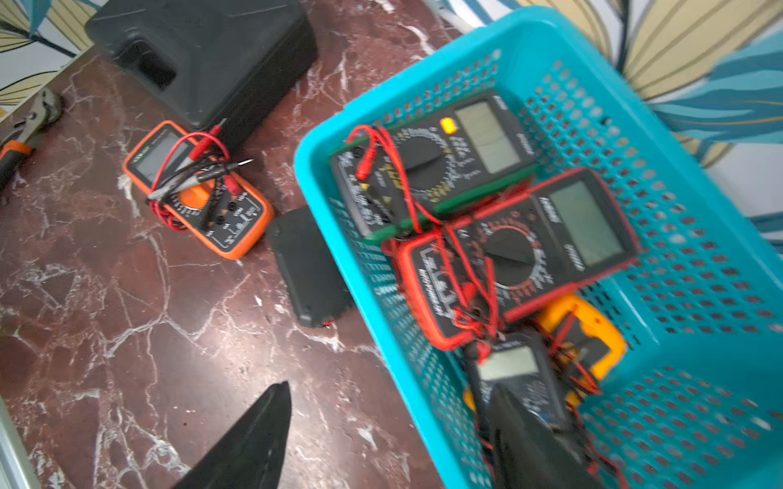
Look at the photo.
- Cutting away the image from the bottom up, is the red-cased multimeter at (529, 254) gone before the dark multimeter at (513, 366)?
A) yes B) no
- B)
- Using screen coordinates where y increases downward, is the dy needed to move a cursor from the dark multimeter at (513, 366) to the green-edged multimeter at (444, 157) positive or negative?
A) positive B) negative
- B)
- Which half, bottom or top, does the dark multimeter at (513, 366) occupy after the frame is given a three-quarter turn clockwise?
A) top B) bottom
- A)
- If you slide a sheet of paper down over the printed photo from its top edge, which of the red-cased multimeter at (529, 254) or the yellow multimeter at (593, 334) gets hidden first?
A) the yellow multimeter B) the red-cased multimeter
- B)
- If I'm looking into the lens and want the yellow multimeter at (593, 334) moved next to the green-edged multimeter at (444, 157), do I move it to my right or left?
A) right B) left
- A)
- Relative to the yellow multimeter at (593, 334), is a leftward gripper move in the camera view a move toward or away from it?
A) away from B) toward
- A)
